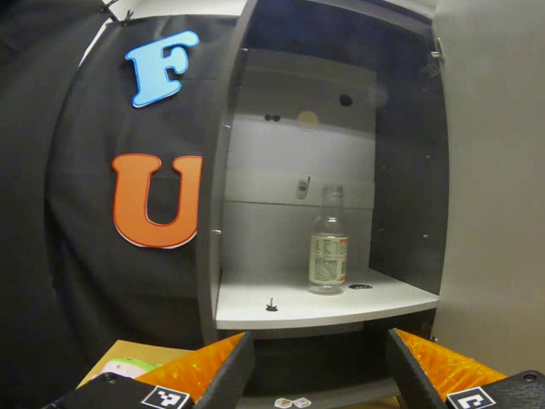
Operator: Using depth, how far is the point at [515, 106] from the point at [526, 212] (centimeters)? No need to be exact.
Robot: about 16 centimeters
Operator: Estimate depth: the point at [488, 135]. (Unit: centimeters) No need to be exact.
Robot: about 27 centimeters
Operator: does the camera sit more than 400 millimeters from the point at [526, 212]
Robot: no
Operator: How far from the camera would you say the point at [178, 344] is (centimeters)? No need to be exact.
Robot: about 66 centimeters
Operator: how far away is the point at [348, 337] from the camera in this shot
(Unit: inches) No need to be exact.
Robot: about 21 inches
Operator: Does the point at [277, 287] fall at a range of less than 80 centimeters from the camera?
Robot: yes
